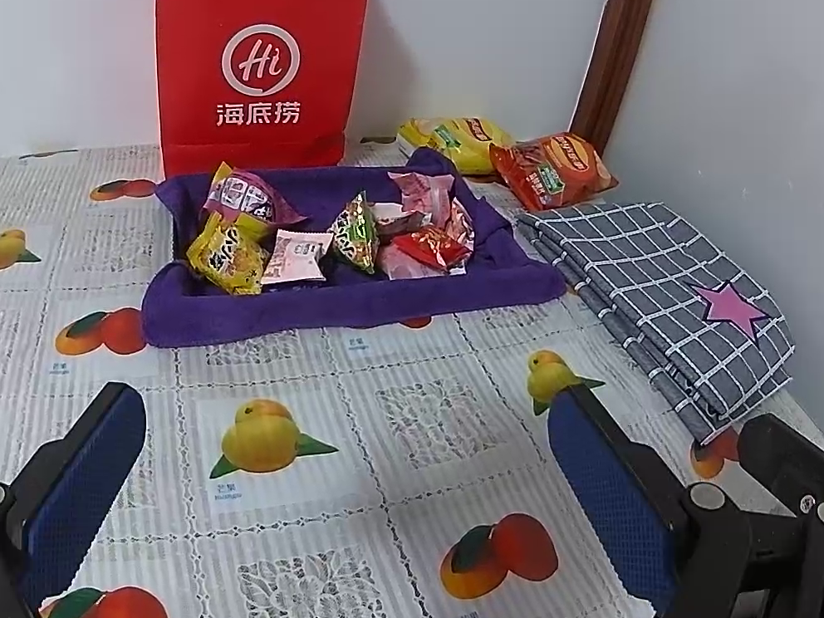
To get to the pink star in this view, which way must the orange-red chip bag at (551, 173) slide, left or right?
right
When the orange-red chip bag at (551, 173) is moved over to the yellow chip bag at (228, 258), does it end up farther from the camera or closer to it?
closer
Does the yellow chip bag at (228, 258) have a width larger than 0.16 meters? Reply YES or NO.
NO
